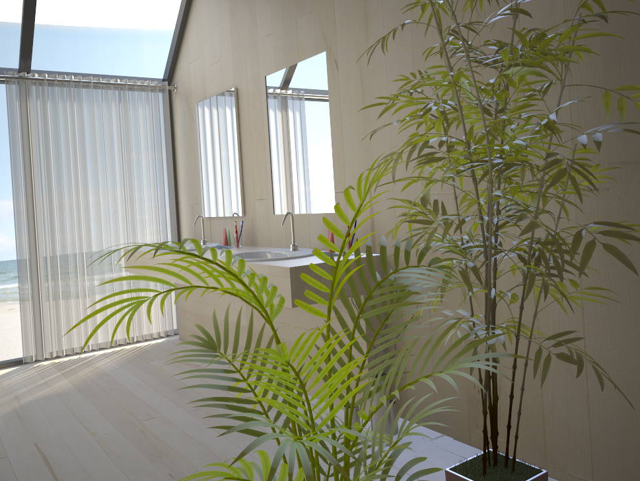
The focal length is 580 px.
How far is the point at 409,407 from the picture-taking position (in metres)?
2.78

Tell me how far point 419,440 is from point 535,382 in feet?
2.05

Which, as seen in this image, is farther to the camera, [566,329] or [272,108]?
[272,108]

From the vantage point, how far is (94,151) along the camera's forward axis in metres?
4.42

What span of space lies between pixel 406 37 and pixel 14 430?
2.70m

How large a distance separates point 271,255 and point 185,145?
1.83m

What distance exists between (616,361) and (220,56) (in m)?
3.20

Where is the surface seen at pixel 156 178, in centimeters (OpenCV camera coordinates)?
(-132, -50, 469)

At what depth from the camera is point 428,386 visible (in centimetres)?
266

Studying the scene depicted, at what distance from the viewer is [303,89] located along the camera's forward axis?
326cm

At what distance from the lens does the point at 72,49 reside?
44.6ft

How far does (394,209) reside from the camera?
2732 mm

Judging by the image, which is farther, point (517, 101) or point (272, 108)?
point (272, 108)

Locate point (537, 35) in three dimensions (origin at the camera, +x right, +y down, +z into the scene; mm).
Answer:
(467, -440, 1231)

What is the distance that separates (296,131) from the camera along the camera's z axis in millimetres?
3359

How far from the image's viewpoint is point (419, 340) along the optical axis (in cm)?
268

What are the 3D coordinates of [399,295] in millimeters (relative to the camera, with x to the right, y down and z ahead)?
(170, 116, 1256)

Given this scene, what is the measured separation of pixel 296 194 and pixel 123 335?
2.08 metres

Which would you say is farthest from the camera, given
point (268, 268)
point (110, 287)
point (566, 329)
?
point (110, 287)

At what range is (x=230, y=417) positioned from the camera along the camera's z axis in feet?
4.08

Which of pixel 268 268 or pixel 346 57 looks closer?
pixel 268 268

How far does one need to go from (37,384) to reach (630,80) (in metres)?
3.67

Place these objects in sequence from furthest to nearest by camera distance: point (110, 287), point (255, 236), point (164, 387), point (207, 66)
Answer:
1. point (110, 287)
2. point (207, 66)
3. point (255, 236)
4. point (164, 387)
